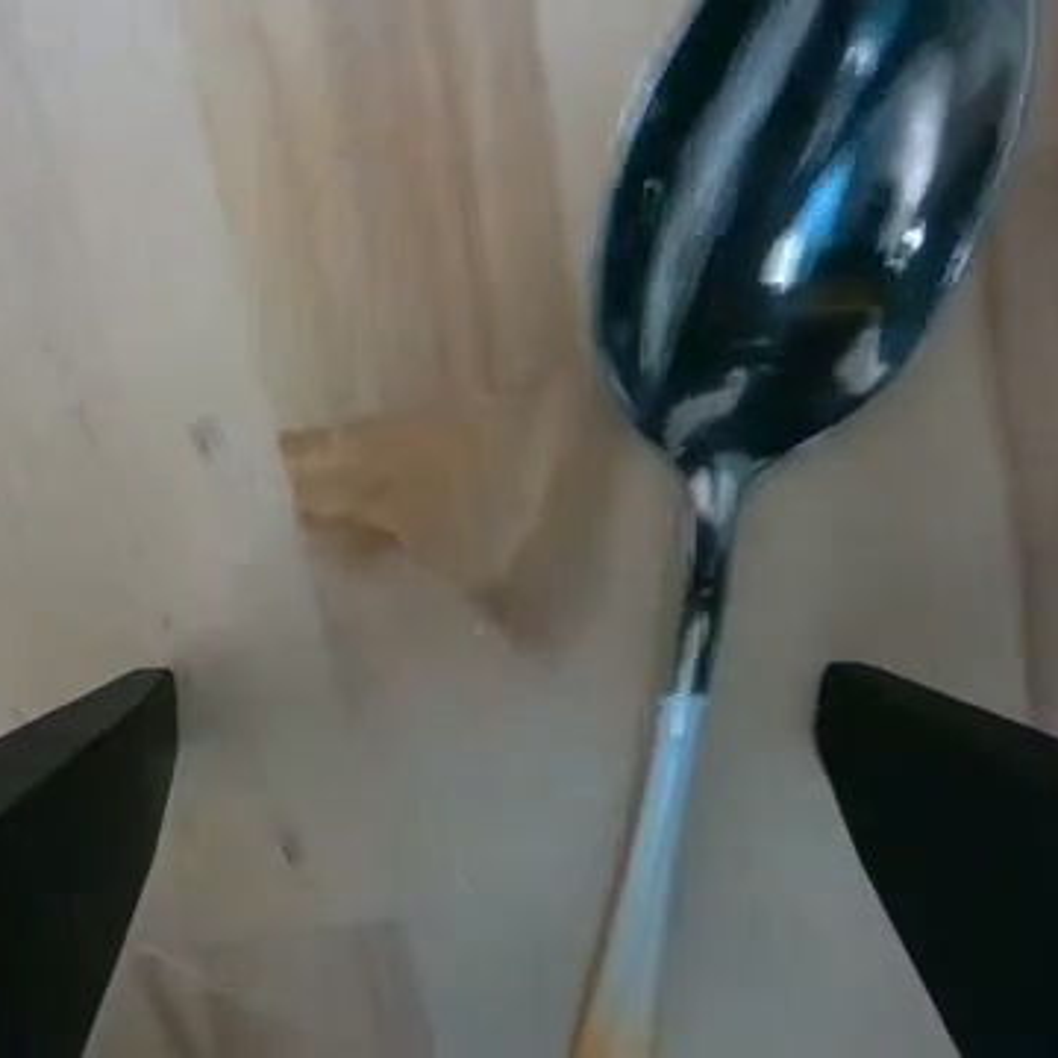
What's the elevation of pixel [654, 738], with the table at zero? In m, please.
0.000
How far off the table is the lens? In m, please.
0.105
